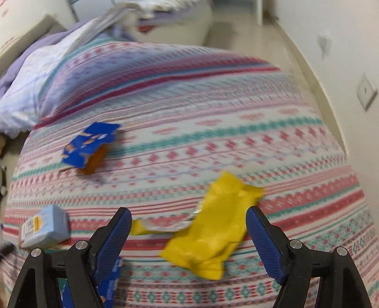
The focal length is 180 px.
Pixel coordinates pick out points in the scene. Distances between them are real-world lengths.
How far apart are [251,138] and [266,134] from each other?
0.026 meters

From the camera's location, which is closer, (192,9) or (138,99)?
(138,99)

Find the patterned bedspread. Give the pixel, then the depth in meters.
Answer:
(213, 133), 0.269 meters

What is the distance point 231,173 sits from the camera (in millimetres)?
228

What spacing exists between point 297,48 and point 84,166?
140.0 centimetres

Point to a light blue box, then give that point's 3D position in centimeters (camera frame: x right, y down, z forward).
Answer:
(45, 225), at (-22.0, 9.7, 18.7)

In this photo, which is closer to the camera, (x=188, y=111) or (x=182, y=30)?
(x=188, y=111)

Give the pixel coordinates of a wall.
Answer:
(343, 47)

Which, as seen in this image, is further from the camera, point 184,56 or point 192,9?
point 192,9

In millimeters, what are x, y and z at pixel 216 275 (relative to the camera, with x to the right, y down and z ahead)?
(27, 125, 164)

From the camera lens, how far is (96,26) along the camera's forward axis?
25.7 cm

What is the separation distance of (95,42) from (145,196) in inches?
12.86

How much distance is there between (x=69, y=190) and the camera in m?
0.266

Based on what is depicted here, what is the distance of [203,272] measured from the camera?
0.168m

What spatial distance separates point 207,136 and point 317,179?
0.176m

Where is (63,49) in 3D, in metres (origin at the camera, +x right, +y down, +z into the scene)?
(-0.296, -0.261, 0.270)

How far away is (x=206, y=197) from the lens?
20.7cm

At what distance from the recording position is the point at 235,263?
0.169m

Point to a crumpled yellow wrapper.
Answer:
(213, 232)

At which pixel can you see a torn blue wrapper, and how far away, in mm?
[88,147], 246 mm

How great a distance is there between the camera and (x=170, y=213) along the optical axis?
0.216m

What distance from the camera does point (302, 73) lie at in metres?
0.852
